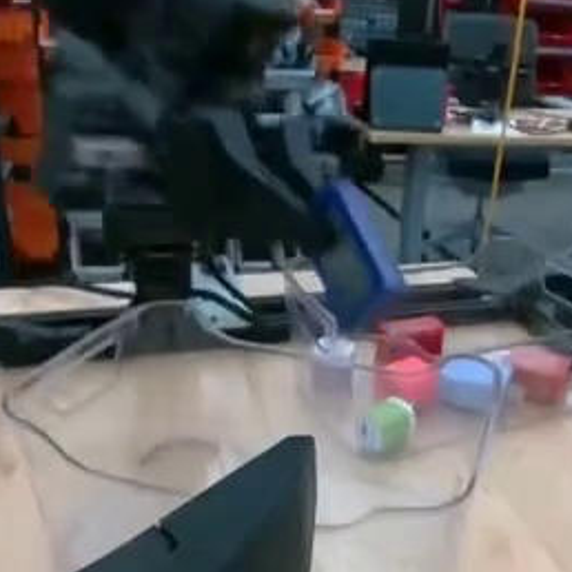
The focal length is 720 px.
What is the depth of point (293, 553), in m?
0.089
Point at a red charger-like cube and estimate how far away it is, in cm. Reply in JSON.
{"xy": [542, 366], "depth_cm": 62.1}
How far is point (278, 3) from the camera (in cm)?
33.9
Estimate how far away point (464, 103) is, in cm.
278.7
